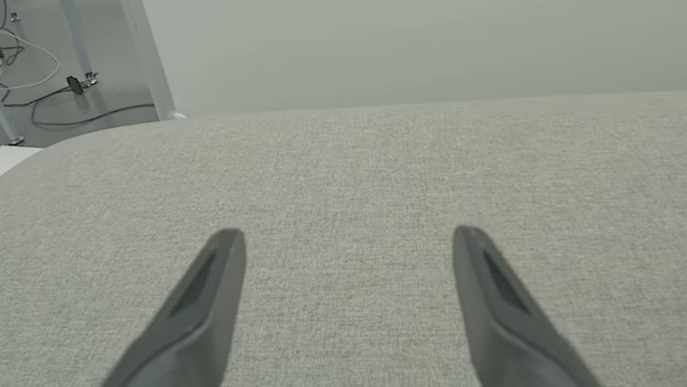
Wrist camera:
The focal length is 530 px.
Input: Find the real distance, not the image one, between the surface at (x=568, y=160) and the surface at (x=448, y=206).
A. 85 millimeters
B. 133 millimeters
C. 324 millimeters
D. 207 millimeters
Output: A.
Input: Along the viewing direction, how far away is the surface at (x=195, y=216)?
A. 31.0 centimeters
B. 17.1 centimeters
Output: A.
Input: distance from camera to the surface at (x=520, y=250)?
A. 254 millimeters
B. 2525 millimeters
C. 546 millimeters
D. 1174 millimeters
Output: A.
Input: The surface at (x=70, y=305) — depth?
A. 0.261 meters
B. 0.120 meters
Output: A.
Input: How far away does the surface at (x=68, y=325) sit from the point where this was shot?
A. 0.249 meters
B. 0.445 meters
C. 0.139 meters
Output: A.
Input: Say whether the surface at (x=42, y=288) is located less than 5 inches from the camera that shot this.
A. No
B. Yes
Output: A.
